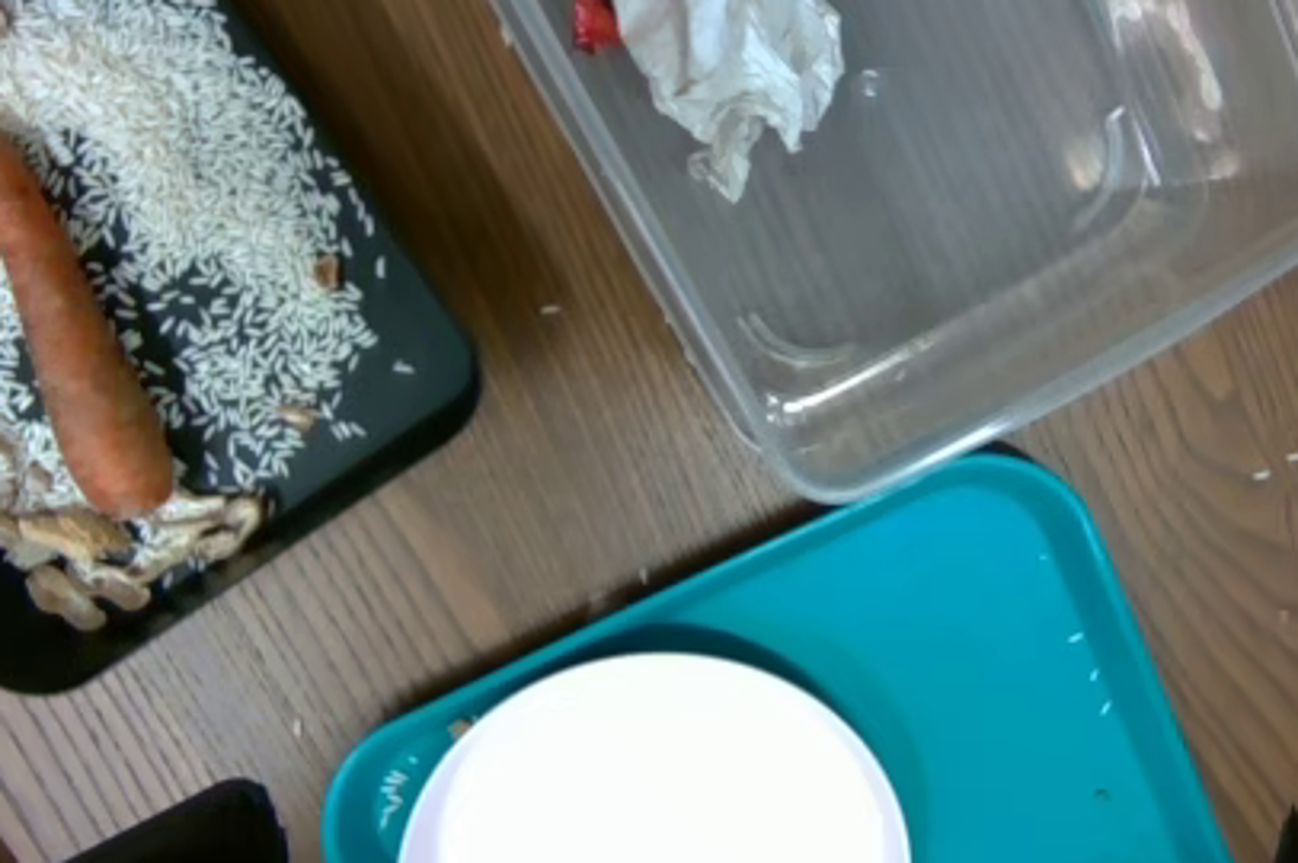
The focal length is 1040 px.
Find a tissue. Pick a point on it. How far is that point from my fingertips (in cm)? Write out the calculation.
Where the fingertips would meet: pixel (773, 841), depth ≈ 9.5 cm
Tissue: pixel (727, 23), depth ≈ 29.8 cm
Ahead = object depth − fingertip depth = 29.8 − 9.5 = 20.3 cm
Right of the fingertips ≈ -1.5 cm
Down from the fingertips ≈ -16.3 cm
Straight-line distance = √(ahead² + right² + down²) = √(20.3² + (-1.5)² + (-16.3)²) = 26.1 cm
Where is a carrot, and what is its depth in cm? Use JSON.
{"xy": [100, 410], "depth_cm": 31.8}
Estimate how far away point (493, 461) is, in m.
0.363
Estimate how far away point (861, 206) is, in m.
0.360
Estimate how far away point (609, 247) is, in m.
0.354
